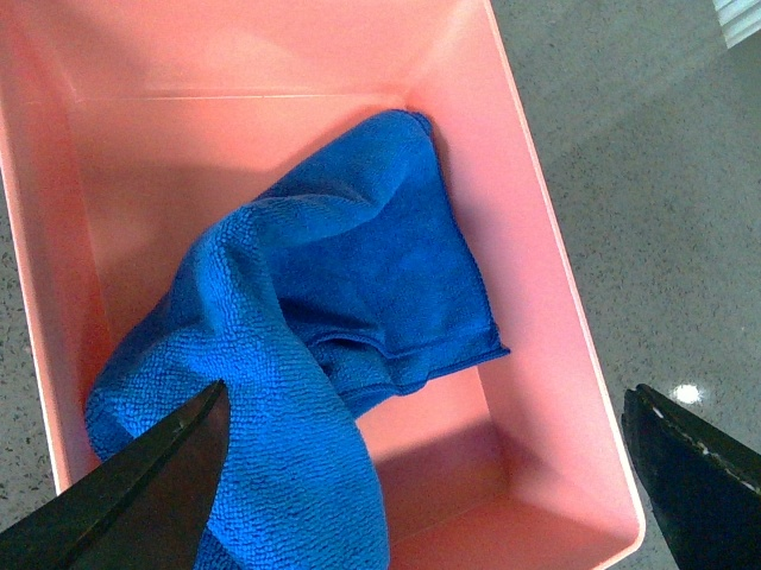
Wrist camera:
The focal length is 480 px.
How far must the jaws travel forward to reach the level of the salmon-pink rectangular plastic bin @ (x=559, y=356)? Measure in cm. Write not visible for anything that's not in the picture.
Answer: 11.9
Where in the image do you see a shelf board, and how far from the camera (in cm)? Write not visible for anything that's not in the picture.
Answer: not visible
